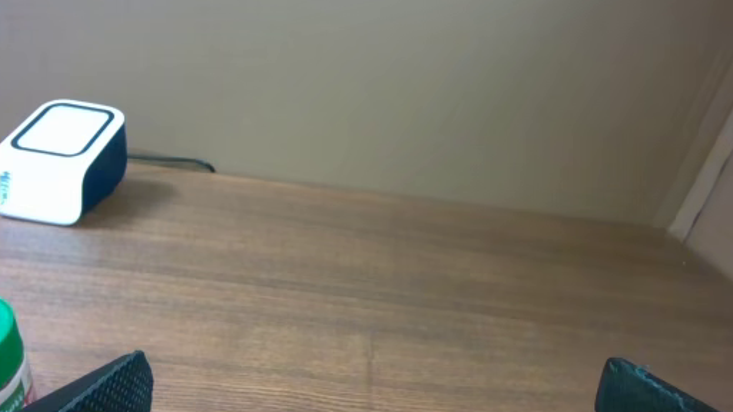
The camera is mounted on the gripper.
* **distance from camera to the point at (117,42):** 21.7 in
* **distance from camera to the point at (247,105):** 23.3 in
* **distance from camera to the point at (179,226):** 19.3 in
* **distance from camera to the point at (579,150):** 25.4 in
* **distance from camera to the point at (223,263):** 17.4 in
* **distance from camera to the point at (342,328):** 15.2 in
